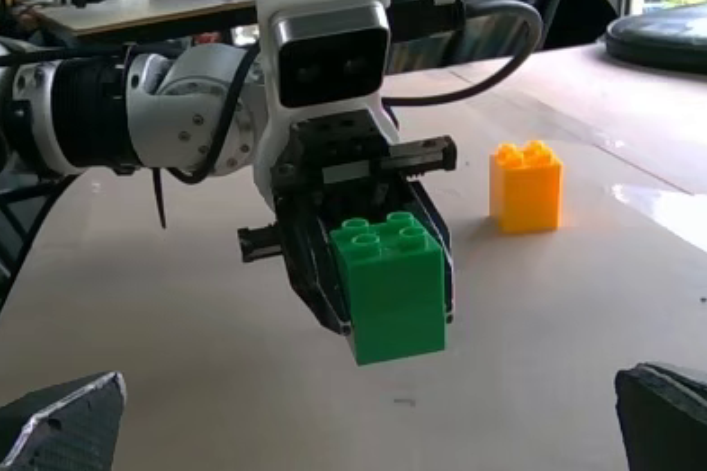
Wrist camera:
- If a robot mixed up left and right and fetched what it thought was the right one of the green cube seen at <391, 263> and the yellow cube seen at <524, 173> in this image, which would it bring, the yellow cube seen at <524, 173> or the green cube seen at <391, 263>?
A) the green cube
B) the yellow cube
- A
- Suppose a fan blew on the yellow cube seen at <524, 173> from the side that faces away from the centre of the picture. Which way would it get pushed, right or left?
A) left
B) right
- A
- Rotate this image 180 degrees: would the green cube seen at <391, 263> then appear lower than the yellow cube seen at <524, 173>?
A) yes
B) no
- B
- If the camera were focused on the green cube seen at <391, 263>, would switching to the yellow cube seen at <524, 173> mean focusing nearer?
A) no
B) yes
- A
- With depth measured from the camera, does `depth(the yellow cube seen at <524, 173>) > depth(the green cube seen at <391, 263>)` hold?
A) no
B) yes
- B
